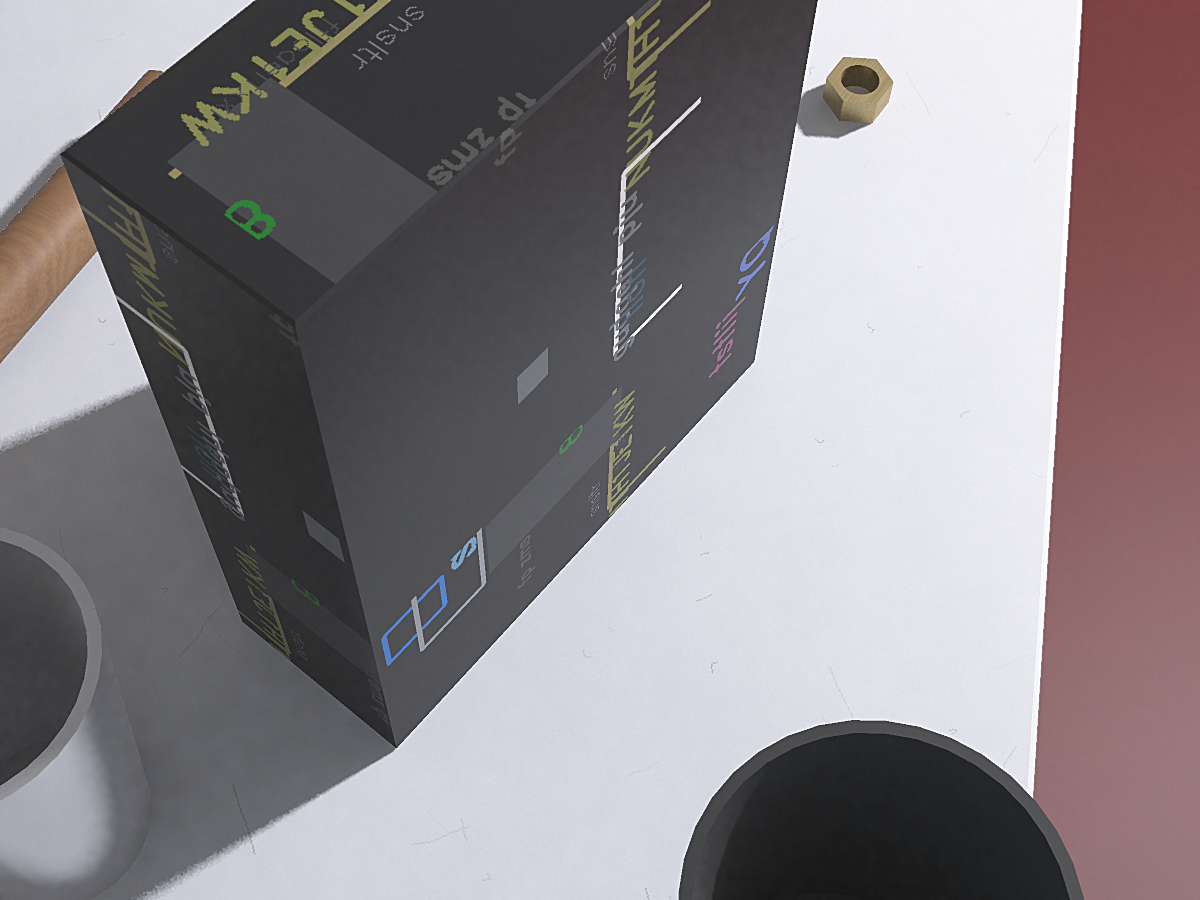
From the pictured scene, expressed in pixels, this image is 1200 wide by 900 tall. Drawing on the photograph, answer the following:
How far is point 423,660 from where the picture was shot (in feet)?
1.44

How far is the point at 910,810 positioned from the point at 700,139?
0.529 feet

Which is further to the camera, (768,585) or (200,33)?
(200,33)

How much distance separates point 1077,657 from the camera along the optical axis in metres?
1.45

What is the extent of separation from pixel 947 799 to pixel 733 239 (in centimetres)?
15.0

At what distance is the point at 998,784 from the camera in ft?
1.23

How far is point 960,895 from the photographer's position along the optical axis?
408 mm

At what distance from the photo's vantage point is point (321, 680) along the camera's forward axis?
46.5 centimetres

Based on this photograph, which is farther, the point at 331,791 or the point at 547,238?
the point at 331,791

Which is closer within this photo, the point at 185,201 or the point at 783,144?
the point at 185,201

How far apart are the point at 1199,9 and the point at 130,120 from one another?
5.638ft

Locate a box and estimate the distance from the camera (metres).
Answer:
[439,295], 0.325 metres

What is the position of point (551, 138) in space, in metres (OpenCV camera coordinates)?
(-0.009, -0.059, 0.325)

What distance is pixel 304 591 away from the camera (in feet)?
1.34

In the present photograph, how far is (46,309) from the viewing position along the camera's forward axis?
0.52m

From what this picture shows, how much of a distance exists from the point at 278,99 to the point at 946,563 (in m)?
0.26

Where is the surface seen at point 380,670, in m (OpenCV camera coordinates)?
(-0.053, 0.053, 0.417)

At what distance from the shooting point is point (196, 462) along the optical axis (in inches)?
15.45
